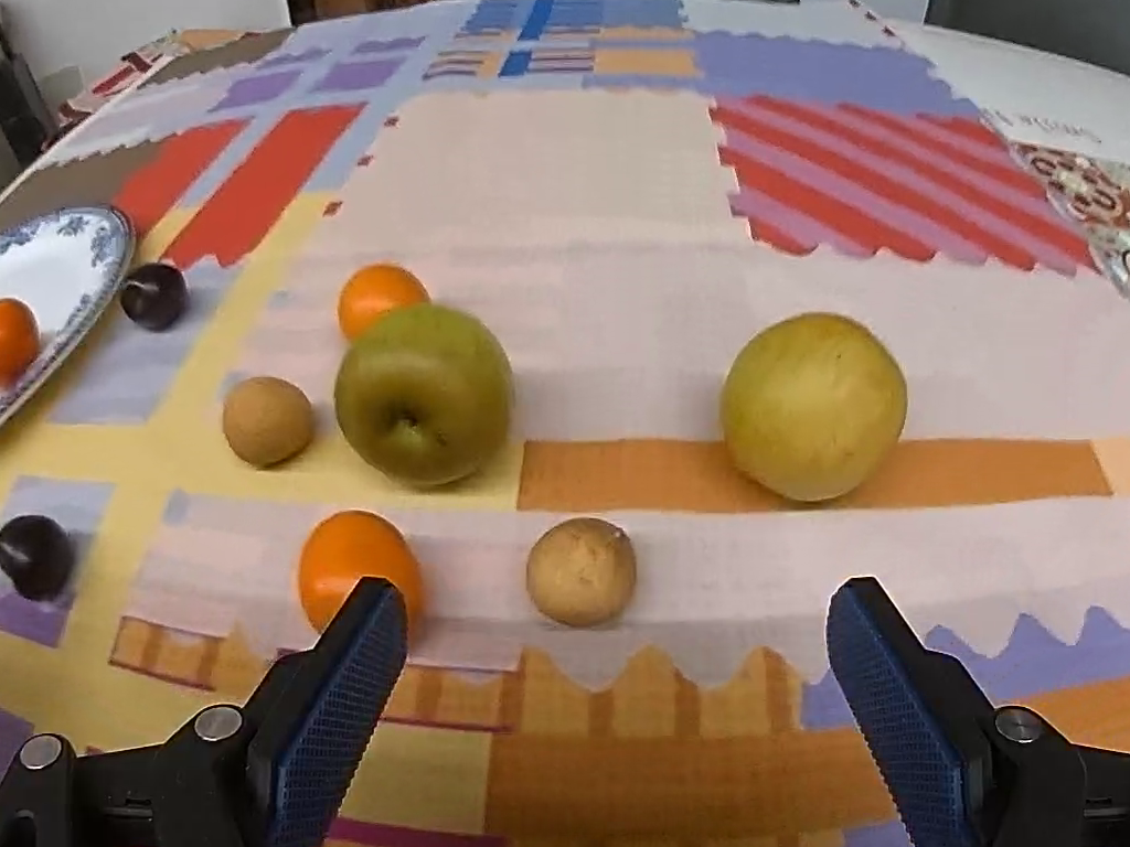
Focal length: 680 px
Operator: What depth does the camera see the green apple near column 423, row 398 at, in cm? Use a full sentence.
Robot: The camera is separated from the green apple near column 423, row 398 by 16.3 cm.
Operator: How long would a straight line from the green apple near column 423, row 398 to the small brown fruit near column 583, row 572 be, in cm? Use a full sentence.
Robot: From the green apple near column 423, row 398 to the small brown fruit near column 583, row 572 it is 5.8 cm.
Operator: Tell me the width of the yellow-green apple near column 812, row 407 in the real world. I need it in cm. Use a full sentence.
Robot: The real width of the yellow-green apple near column 812, row 407 is roughly 4.8 cm.
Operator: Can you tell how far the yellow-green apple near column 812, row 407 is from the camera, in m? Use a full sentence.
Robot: From the viewpoint of this photo, the yellow-green apple near column 812, row 407 is 0.161 m away.
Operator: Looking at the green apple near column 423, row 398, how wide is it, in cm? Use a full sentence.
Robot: The green apple near column 423, row 398 is roughly 4.8 cm across.
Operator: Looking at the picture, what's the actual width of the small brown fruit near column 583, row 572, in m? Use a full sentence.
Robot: The width across the small brown fruit near column 583, row 572 works out to 0.026 m.
